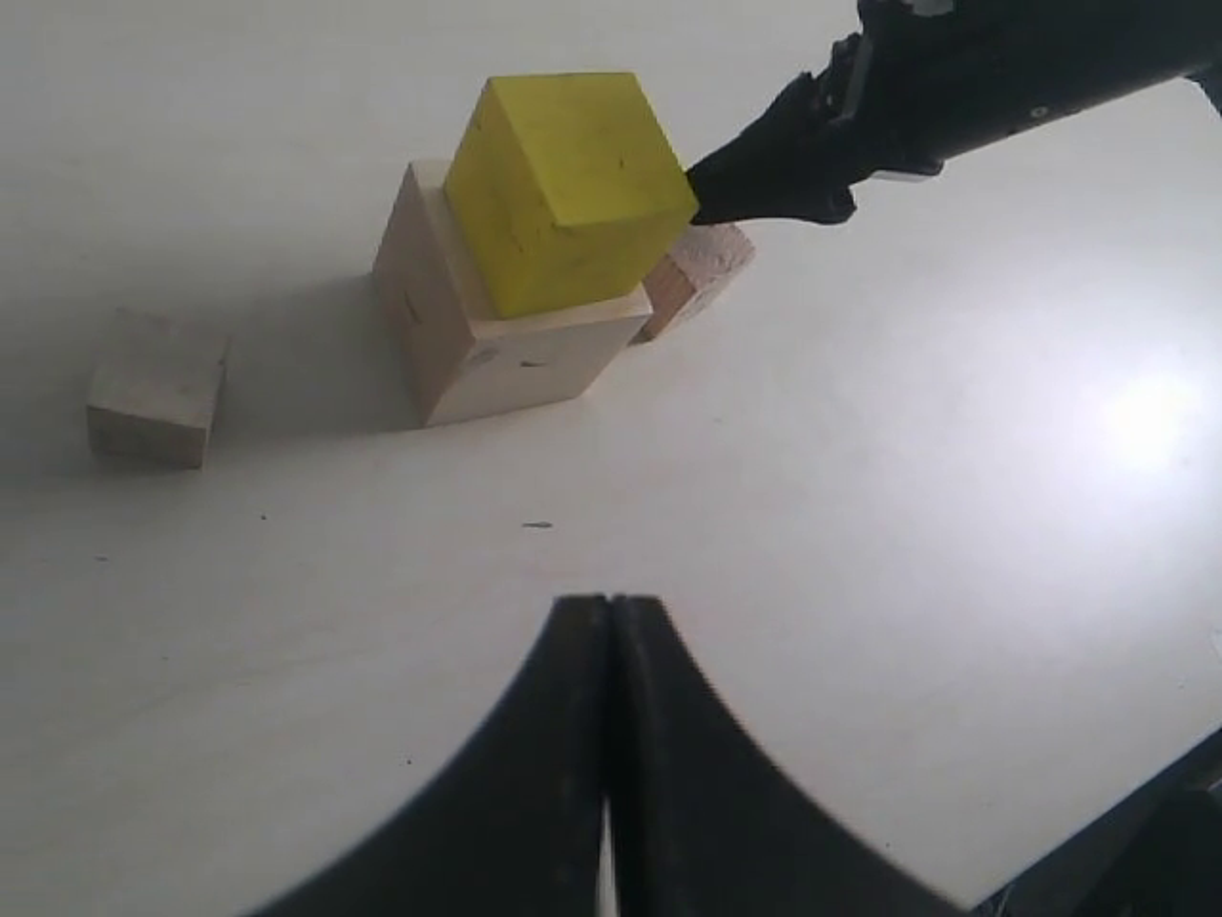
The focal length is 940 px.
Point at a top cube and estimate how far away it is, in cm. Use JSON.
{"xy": [569, 195], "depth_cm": 29.9}
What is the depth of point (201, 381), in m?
0.33
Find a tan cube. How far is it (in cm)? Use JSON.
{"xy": [482, 363], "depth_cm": 35.8}
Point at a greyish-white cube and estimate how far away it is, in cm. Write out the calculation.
Pixel: (155, 390)
Endpoints: (142, 457), (169, 319)
Span in the image = √((169 − 142)² + (457 − 319)²) = 141 px
Physical span ≈ 5.2 cm
Depth = focal length × physical span / span in the image = 940 × 5.2 / 141 = 34.7 cm
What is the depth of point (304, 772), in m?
0.33
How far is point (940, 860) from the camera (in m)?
0.41
